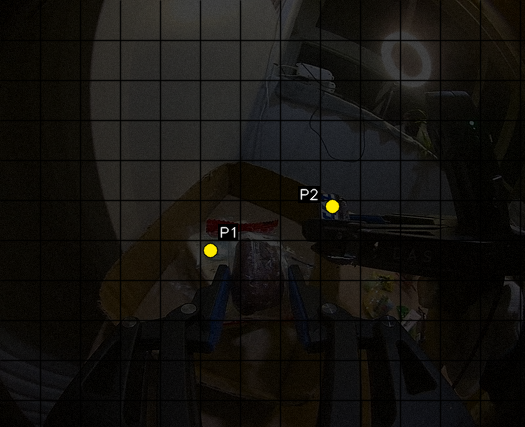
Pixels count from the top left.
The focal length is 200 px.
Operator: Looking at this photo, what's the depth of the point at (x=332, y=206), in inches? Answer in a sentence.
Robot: The estimated depth of the point at (x=332, y=206) from the camera is 6.8 inches.
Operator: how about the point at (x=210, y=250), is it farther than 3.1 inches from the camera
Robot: yes
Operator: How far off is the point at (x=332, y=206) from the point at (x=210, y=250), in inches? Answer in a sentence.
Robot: The estimated distance from the point at (x=332, y=206) to the point at (x=210, y=250) is 4.6 inches.
